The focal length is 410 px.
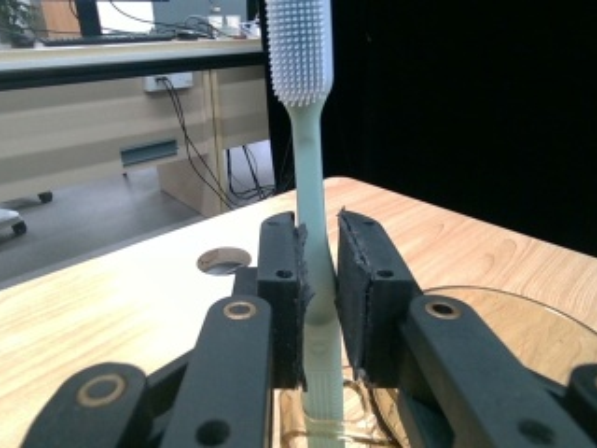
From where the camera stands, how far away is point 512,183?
1.04 m

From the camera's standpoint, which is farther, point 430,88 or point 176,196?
point 176,196

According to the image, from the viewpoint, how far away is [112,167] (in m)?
1.34

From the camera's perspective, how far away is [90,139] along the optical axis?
1.26m

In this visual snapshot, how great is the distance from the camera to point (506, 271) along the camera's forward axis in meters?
0.36

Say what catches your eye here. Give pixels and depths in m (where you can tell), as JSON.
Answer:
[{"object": "amber glass cup", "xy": [534, 327]}, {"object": "toothbrush", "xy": [310, 176], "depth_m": 0.105}]

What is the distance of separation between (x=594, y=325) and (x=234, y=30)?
5.662 ft

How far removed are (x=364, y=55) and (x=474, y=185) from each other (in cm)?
56.8

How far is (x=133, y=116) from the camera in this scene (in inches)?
52.21

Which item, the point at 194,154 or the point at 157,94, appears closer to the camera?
the point at 157,94

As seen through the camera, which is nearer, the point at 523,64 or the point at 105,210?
the point at 523,64

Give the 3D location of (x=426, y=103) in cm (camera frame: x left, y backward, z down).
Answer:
(-36.8, -119.3, -34.9)

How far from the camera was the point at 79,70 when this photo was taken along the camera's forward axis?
36.17 inches

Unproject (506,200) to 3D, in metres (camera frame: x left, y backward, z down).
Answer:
(-0.529, -1.059, -0.059)

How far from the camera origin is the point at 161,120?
139.8 cm

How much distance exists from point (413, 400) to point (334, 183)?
0.48m

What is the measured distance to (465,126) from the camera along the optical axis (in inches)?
43.57

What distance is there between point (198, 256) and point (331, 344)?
288 mm
